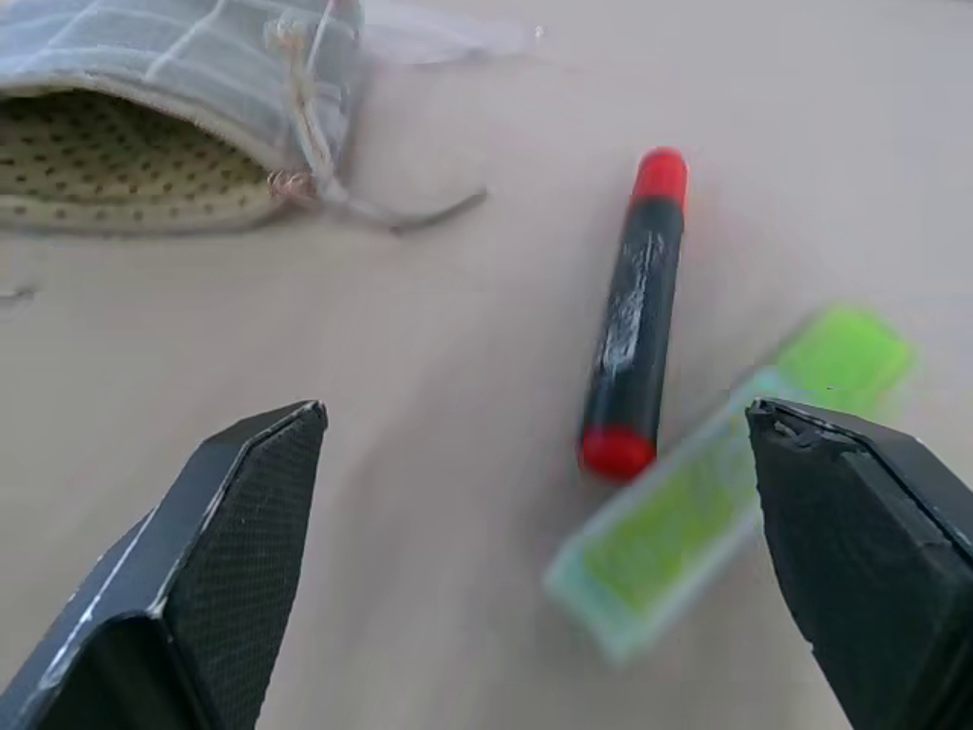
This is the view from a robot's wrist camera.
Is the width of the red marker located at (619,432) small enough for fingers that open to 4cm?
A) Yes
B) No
A) Yes
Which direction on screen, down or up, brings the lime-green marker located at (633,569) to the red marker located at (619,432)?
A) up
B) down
A) up
